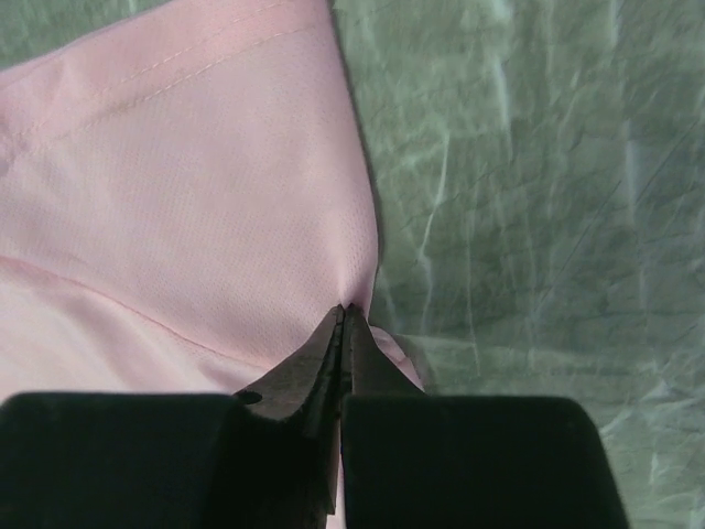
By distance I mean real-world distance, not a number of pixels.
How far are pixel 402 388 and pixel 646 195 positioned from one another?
82 millimetres

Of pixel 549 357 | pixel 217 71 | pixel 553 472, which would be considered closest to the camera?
pixel 553 472

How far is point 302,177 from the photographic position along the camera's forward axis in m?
0.13

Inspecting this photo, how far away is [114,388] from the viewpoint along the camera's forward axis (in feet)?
0.66

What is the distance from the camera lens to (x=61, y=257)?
167 mm

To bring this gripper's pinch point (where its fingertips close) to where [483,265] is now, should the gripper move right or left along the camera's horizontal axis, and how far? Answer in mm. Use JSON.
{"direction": "right", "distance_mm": 42}

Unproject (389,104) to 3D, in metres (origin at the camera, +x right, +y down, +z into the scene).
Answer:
(0.007, -0.042, 0.114)

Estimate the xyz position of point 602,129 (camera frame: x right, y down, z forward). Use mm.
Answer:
(59, -32, 105)

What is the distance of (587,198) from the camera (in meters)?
0.11

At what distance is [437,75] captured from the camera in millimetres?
108

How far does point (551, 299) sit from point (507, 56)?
0.229 feet

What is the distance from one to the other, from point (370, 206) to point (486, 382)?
75 mm

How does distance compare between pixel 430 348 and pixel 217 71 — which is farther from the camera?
pixel 430 348

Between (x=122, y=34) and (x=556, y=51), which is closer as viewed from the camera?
(x=556, y=51)

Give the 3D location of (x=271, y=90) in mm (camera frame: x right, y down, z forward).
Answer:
(-24, -47, 118)

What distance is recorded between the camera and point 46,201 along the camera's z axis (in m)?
0.15

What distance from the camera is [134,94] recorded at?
0.13 meters

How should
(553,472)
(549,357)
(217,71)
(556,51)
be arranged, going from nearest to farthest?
(553,472), (556,51), (217,71), (549,357)

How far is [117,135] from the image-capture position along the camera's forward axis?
0.14 meters

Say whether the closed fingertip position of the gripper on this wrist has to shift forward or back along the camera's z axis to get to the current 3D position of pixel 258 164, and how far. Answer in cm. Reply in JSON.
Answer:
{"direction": "back", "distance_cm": 2.0}

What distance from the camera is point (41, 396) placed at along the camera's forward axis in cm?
3.5

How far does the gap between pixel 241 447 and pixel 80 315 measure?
0.590ft

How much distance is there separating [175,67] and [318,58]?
0.141 feet

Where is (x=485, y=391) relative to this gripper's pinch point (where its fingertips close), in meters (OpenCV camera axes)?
(0.050, 0.028, 0.005)

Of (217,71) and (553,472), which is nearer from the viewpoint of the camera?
(553,472)

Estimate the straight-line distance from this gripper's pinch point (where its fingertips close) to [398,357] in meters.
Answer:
0.03
